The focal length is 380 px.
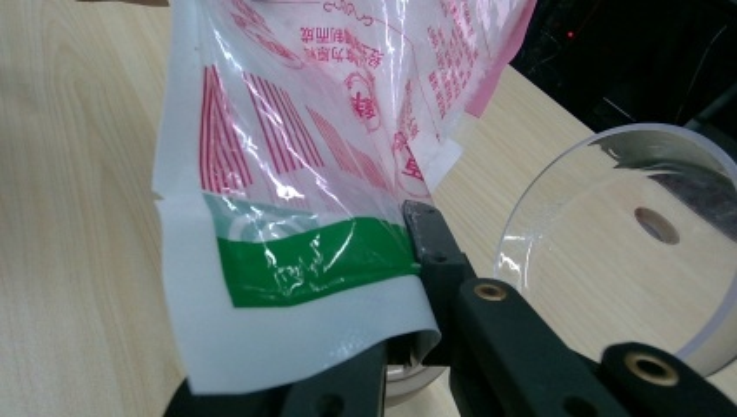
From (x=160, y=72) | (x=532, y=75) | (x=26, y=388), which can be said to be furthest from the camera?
(x=532, y=75)

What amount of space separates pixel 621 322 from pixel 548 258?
0.231ft

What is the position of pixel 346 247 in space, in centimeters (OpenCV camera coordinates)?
(-0.4, 0.8, 7.5)

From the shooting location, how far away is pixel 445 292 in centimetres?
8.0

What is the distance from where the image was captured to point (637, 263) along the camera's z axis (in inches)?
13.60

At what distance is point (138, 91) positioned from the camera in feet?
1.036

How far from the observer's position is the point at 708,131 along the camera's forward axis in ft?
4.295

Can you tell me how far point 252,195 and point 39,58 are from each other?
361mm

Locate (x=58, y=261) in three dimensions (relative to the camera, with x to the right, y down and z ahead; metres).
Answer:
(-0.174, 0.030, 0.211)

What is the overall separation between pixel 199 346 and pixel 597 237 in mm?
383

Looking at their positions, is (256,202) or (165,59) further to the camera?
(165,59)

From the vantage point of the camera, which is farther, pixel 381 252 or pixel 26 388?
pixel 26 388

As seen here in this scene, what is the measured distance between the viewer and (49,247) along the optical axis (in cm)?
21.4

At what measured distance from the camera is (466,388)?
0.233 feet

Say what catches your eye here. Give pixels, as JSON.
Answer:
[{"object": "green band", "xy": [312, 261]}]

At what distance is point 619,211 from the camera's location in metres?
0.392

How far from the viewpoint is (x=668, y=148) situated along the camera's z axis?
110 millimetres

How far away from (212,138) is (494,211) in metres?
0.298
